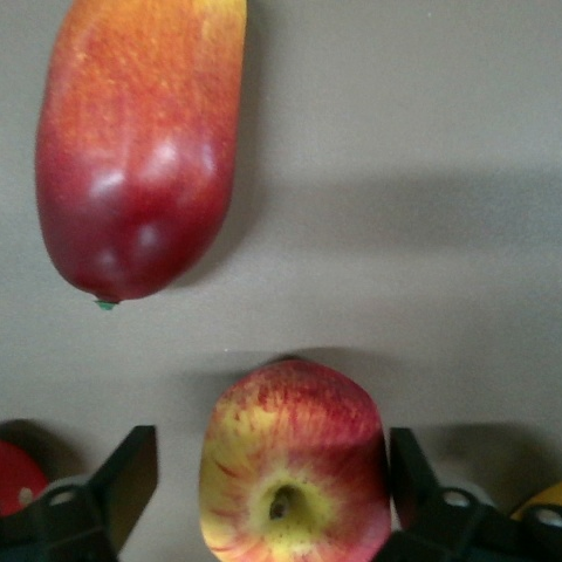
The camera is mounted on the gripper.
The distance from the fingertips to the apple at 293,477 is 3 cm.
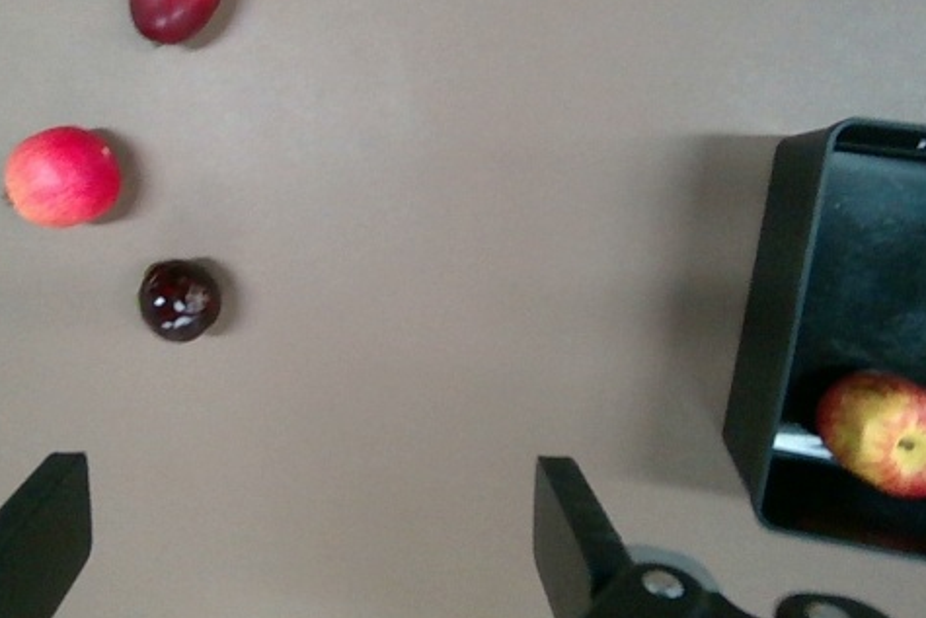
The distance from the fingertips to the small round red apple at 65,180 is 43 cm.
